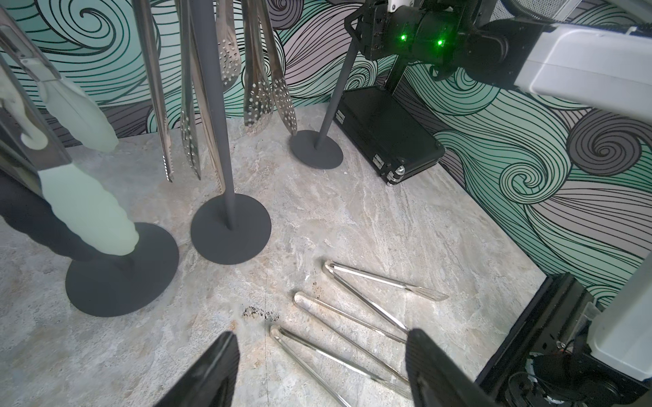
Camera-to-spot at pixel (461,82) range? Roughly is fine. 662 millimetres
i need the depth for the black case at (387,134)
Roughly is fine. 603 millimetres
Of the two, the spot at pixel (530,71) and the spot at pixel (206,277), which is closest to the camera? the spot at pixel (530,71)
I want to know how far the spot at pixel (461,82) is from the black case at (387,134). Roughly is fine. 287 millimetres
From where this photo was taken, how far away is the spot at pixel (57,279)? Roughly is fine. 326 millimetres
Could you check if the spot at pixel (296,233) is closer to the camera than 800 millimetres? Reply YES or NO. YES
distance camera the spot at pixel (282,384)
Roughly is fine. 327 millimetres
